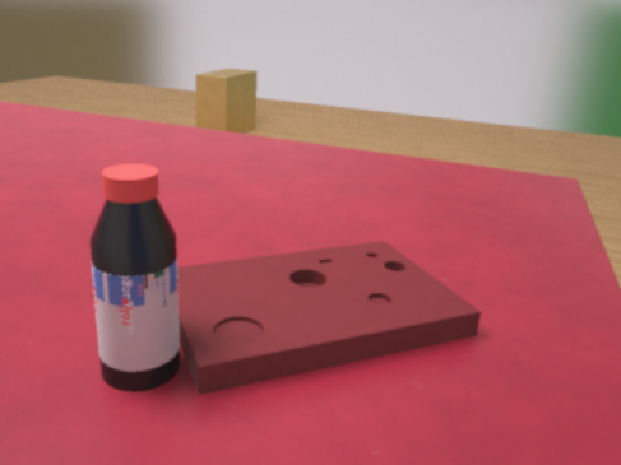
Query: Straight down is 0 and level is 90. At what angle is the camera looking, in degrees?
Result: Approx. 67 deg.
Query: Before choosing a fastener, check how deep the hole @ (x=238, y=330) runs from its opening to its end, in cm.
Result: Approx. 0.4 centimeters.
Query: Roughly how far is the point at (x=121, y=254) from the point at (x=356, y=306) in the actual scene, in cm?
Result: Approx. 17.5 centimeters.
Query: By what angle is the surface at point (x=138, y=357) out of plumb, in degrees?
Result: Approx. 0 deg.
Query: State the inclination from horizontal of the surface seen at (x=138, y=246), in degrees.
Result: Approx. 66 deg.
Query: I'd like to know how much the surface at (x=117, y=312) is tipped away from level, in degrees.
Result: Approx. 90 deg.
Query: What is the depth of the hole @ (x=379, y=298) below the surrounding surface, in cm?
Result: Approx. 0.4 centimeters.
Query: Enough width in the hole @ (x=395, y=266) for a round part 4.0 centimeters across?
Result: No.
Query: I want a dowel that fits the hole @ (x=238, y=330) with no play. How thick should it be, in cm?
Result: Approx. 3.3 centimeters.
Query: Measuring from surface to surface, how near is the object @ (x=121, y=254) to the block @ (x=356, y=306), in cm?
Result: Approx. 0.4 centimeters.
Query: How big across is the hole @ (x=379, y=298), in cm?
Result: Approx. 1.7 centimeters.
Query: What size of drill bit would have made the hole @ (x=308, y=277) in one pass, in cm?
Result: Approx. 3.0 centimeters.
